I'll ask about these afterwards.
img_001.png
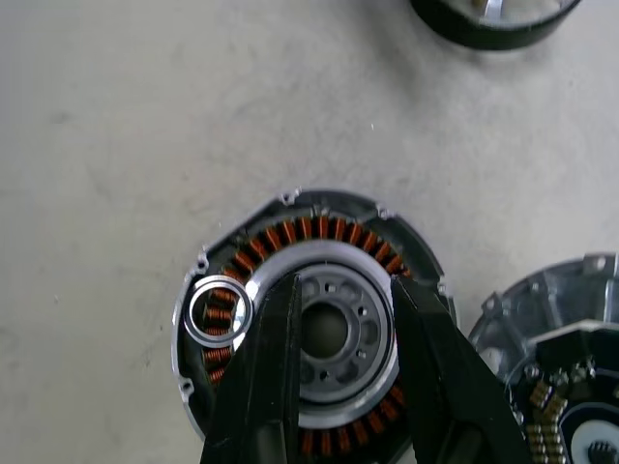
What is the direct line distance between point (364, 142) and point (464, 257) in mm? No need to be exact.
63 mm
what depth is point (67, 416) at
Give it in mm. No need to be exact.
103 mm
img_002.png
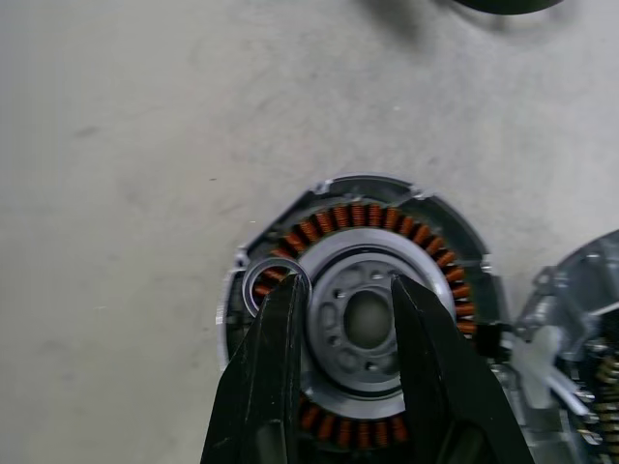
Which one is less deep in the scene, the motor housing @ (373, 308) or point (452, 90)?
The motor housing @ (373, 308)
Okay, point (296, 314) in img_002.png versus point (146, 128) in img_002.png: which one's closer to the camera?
Point (296, 314) in img_002.png
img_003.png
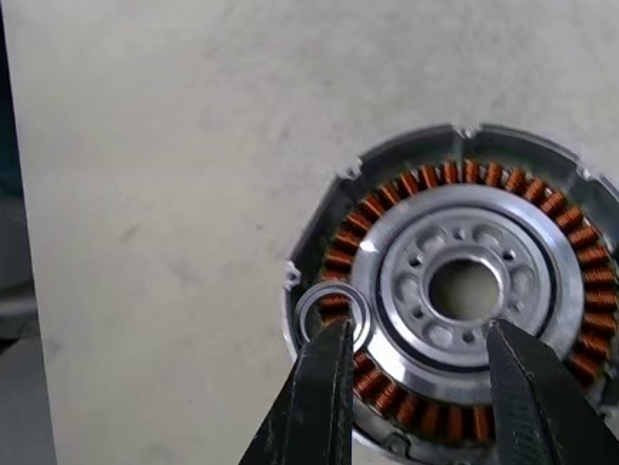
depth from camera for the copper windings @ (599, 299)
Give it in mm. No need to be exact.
124 mm
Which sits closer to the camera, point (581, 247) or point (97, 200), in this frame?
Point (581, 247)
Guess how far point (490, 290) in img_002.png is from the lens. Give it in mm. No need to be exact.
118 mm
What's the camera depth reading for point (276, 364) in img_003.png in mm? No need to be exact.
149 mm
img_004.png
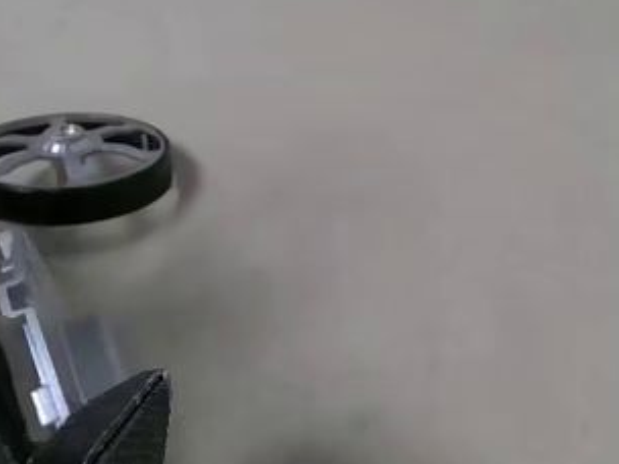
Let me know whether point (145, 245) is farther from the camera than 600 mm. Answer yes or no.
No
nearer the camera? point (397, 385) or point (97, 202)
Point (397, 385)
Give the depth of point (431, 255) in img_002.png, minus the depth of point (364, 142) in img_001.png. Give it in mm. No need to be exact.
-34 mm
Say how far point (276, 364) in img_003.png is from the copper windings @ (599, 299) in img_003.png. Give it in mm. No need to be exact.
82 mm
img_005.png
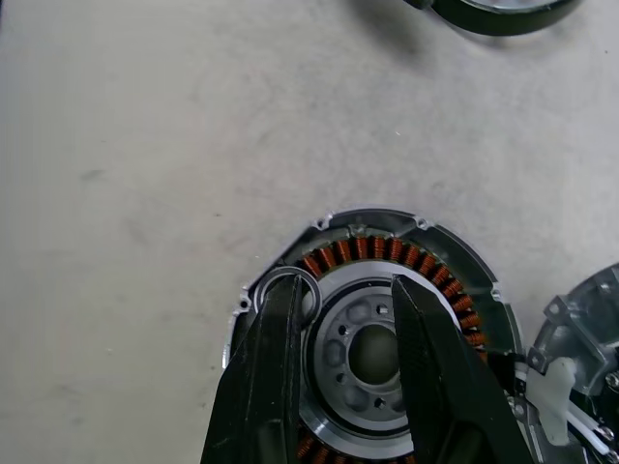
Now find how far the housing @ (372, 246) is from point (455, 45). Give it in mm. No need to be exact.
118 mm
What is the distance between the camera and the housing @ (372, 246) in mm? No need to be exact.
113 mm
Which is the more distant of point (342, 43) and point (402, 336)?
Point (342, 43)
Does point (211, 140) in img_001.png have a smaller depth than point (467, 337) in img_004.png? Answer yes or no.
Yes
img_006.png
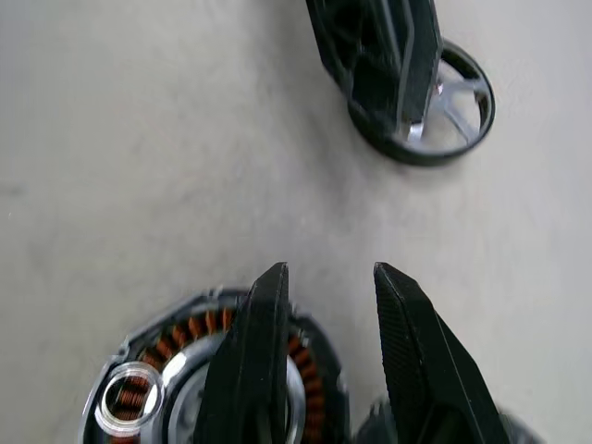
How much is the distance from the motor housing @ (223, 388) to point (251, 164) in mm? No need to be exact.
119 mm
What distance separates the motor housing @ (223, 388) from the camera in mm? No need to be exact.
62 mm
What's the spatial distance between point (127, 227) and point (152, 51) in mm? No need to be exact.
81 mm
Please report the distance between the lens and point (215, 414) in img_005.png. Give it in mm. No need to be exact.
60 mm
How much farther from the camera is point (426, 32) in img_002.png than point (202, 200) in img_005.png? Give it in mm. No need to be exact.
38 mm
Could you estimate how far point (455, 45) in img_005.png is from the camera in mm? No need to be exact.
172 mm
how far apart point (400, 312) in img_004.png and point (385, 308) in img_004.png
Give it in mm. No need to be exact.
5 mm
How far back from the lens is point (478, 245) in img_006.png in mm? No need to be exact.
218 mm
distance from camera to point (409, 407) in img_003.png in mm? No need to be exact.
119 mm
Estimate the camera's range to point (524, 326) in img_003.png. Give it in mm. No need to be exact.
129 mm
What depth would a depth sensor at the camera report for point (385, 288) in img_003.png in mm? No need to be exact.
129 mm
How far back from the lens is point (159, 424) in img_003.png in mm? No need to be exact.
146 mm
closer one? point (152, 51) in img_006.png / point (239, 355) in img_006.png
Point (239, 355) in img_006.png
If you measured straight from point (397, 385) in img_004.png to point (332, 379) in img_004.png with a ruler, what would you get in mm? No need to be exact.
19 mm
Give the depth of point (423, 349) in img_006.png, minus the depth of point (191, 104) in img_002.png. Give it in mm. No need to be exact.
-62 mm
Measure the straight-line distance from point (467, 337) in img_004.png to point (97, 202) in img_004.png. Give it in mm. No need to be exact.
145 mm
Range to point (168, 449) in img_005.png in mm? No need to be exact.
105 mm
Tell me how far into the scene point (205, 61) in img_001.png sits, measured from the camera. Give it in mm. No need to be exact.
140 mm
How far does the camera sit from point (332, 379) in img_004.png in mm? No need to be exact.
231 mm
